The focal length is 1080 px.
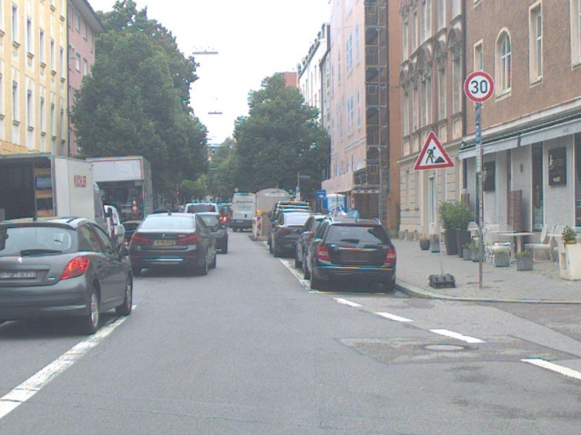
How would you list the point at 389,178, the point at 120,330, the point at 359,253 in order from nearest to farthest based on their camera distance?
the point at 120,330, the point at 359,253, the point at 389,178

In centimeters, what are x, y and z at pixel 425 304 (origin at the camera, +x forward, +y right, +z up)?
(1855, 233, -143)

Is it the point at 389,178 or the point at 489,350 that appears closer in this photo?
the point at 489,350

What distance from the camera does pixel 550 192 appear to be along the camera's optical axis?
2873 centimetres

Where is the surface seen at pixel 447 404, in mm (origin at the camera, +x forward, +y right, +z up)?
(8757, 1277, -1457)

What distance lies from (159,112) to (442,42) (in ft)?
95.7

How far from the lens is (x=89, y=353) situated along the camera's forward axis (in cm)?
1205

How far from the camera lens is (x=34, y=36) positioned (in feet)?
196

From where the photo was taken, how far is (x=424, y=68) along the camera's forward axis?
46.5 m

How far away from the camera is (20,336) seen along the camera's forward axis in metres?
13.8

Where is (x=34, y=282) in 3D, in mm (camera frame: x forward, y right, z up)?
(13347, -3154, -760)

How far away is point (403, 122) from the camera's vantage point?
174ft

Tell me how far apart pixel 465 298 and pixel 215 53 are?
128 ft

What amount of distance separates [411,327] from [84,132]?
53916mm

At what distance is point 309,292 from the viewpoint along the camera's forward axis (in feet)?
70.0

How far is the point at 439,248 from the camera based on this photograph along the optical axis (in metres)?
36.2

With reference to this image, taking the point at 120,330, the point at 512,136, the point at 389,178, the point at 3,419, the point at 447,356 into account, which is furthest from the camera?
the point at 389,178

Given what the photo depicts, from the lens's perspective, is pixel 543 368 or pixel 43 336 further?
pixel 43 336

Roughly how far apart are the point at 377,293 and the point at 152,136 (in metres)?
45.7

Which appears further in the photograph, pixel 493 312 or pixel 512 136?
pixel 512 136

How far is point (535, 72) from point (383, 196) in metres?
30.6

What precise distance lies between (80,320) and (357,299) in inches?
279

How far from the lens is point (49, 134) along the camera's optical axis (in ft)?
212
